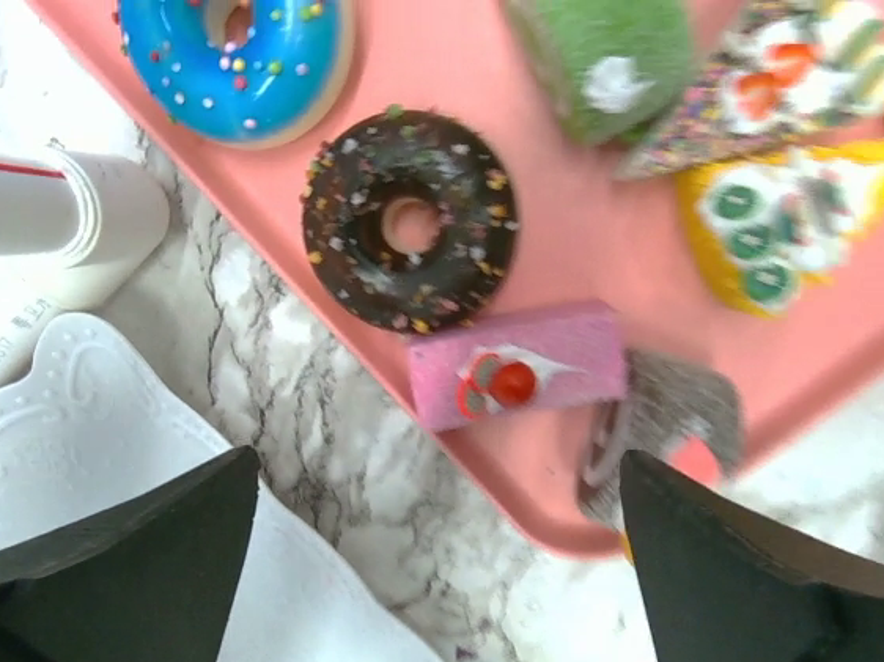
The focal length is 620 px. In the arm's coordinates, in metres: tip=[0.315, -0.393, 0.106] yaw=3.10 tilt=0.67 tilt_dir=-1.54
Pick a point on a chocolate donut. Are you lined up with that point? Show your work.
Chocolate donut: at (400, 156)
Where the gripper would land if lowered straight down: (450, 419)
Error right in the picture ≈ -0.014 m
Error up in the picture ≈ 0.076 m
Picture right, in the arm's axes = (cos(yaw), sin(yaw)) = (cos(3.10), sin(3.10)) = (-0.999, 0.042)
Picture up, in the arm's axes = (-sin(yaw), cos(yaw)) = (-0.042, -0.999)
Move = error right · picture right + error up · picture up = -0.014 · (-0.999, 0.042) + 0.076 · (-0.042, -0.999) = (0.011, -0.077) m
New position = tip + move = (0.315, -0.393) + (0.011, -0.077) = (0.326, -0.470) m
Distance to move = √(0.011² + (-0.077)²) = 0.078 m
Lined up (within 0.02 m)? 0.078 ≥ 0.02, so no
